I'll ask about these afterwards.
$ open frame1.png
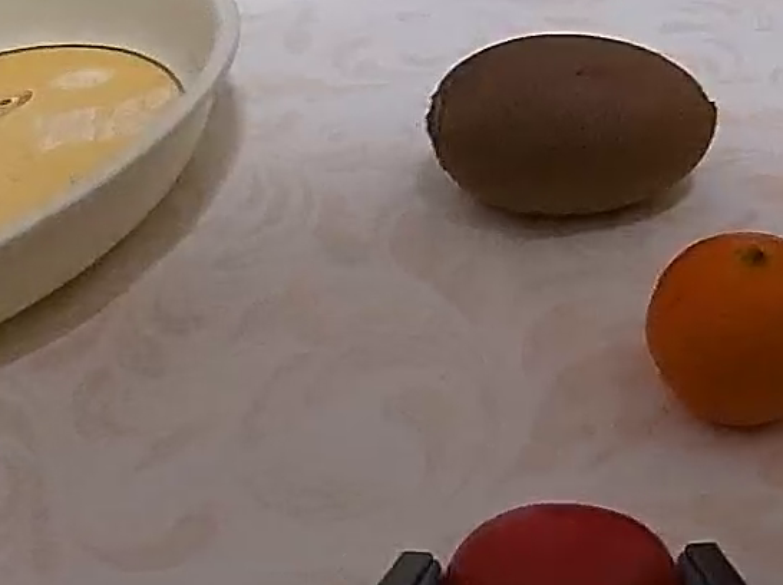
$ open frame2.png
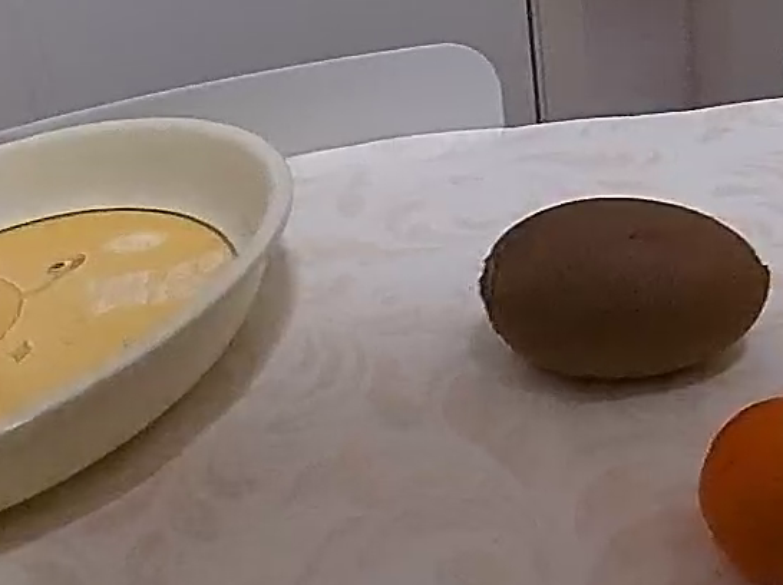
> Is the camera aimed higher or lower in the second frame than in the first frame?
higher
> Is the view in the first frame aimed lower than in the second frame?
yes
